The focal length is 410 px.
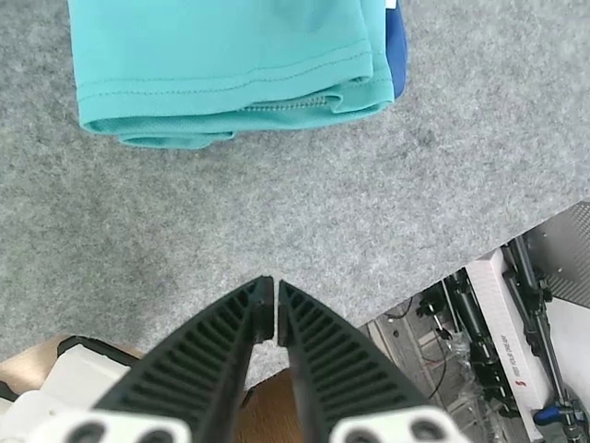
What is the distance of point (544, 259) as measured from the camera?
3.346 feet

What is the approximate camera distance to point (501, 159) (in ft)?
1.027

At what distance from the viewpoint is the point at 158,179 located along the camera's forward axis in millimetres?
251

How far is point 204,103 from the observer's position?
194 mm

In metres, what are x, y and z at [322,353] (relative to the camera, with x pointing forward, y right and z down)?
(0.099, 0.004, 0.031)

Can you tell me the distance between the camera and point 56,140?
0.233 metres

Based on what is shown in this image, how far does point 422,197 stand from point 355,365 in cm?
22.6

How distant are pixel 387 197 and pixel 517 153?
11.0 cm

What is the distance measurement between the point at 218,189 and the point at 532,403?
4.011ft

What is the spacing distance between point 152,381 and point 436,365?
133.1 centimetres

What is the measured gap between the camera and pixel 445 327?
120.2 cm

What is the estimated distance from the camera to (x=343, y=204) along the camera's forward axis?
286 mm

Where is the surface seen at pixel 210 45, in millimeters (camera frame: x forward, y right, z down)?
(195, -43, -82)

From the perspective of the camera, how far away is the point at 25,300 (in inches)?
9.53

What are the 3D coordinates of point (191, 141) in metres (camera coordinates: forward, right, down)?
(0.221, -0.060, -0.043)

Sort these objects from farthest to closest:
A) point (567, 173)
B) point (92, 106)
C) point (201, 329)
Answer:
point (567, 173) → point (92, 106) → point (201, 329)

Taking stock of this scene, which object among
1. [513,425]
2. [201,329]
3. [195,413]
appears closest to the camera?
[195,413]

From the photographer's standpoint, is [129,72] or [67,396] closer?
[129,72]

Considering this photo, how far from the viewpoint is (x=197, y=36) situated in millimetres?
194

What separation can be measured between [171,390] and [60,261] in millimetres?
196

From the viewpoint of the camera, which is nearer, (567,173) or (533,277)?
(567,173)

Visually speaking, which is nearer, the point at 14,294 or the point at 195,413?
the point at 195,413

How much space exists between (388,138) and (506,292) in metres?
0.912
